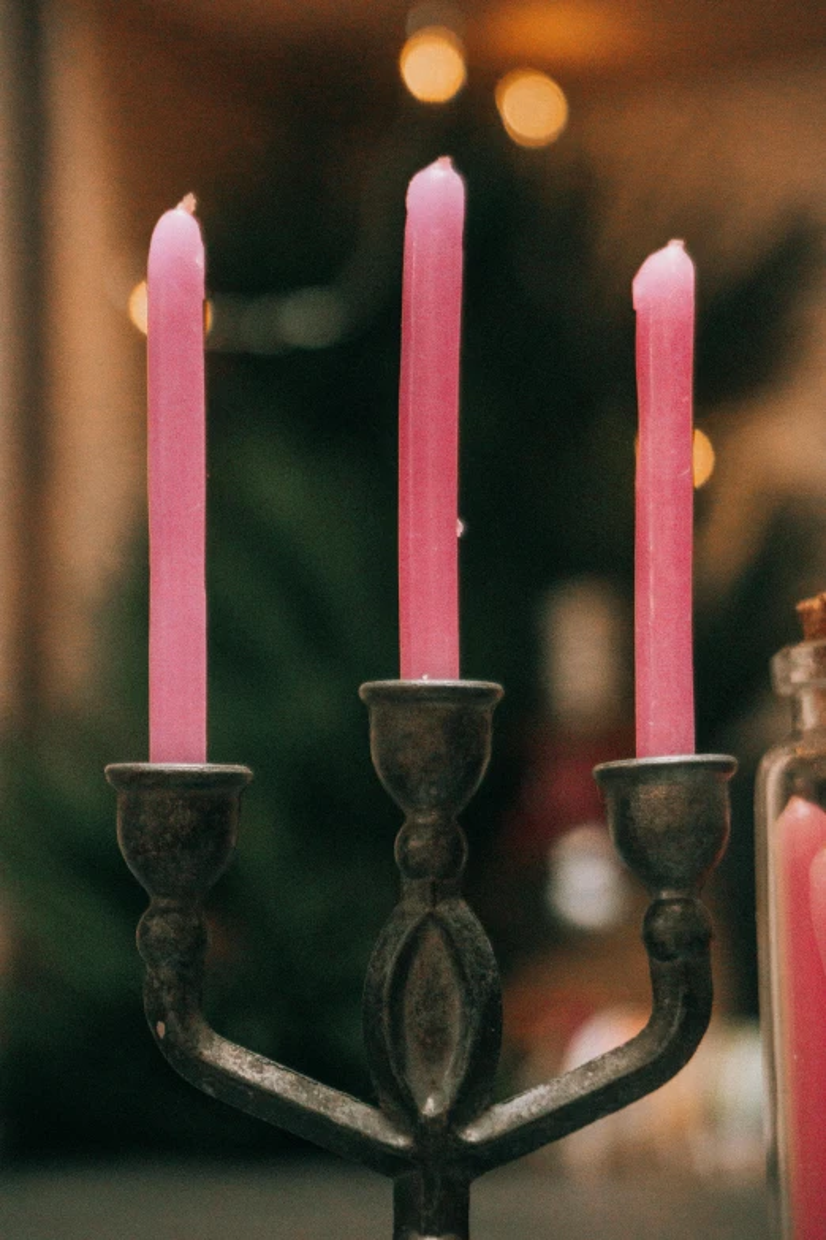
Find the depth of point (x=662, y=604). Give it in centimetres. 43.6 centimetres.
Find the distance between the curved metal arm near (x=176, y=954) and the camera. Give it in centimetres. 43.6 centimetres.
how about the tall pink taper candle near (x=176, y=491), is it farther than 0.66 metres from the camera Nope.
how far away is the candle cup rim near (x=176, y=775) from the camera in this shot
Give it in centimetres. 42.4 centimetres.
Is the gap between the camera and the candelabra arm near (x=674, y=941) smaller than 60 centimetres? Yep.
